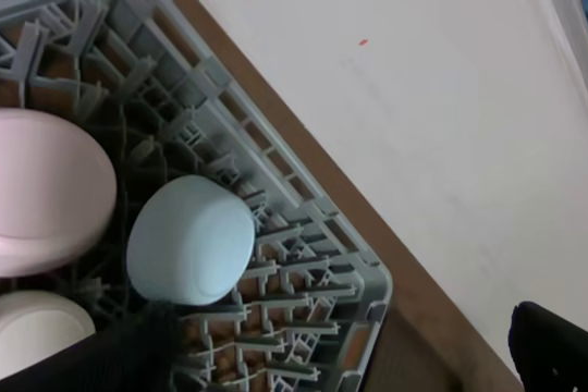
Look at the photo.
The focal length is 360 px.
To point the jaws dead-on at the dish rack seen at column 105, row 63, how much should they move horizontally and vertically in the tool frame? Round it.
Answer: 24 cm to the left, then 4 cm up
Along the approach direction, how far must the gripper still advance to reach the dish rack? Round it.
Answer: About 30 cm
